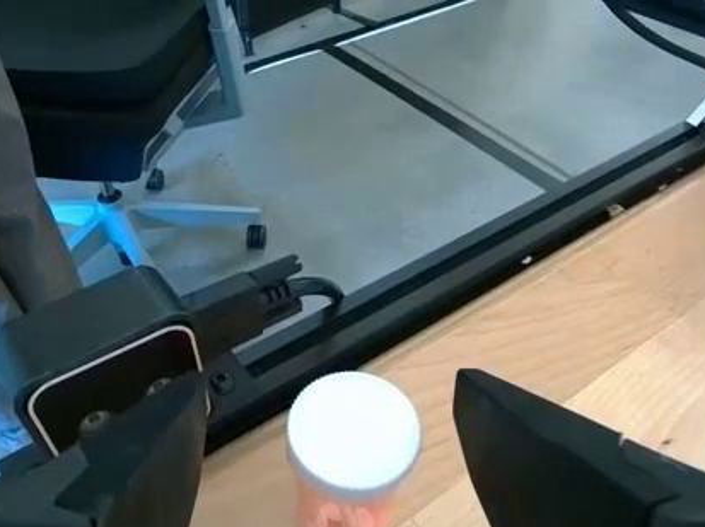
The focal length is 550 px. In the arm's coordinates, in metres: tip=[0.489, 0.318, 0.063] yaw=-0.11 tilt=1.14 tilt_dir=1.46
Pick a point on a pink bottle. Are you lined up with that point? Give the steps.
Pink bottle: at (352, 469)
Spot straight below the gripper: (338, 409)
Error right in the picture ≈ 0.002 m
Error up in the picture ≈ -0.012 m
Picture right, in the arm's axes = (cos(yaw), sin(yaw)) = (cos(-0.11), sin(-0.11)) = (0.994, -0.110)
Picture up, in the arm's axes = (-sin(yaw), cos(yaw)) = (0.110, 0.994)
Move = error right × picture right + error up × picture up = 0.002 × (0.994, -0.110) + (-0.012) × (0.110, 0.994) = (0.001, -0.012) m
New position = tip + move = (0.489, 0.318) + (0.001, -0.012) = (0.490, 0.306) m
Length of the move = √(0.001² + (-0.012)²) = 0.012 m
Lined up (within 0.02 m)? 0.012 < 0.02, so yes
